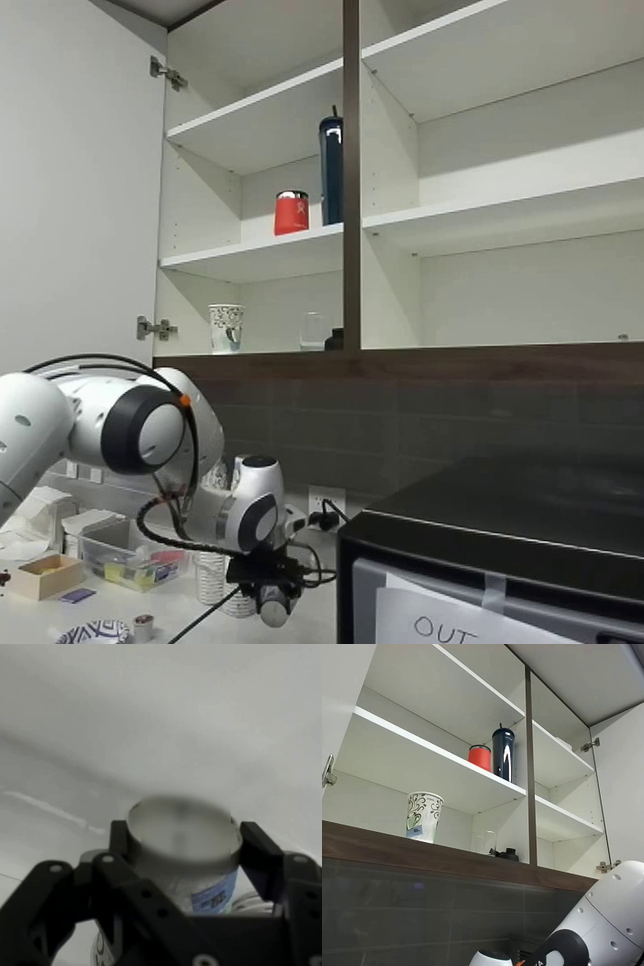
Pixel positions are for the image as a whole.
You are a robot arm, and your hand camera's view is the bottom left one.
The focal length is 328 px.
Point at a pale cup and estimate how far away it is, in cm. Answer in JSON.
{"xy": [173, 885], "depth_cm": 14.7}
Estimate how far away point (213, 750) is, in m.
0.264
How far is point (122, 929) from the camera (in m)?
0.101
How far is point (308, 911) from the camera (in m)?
0.087
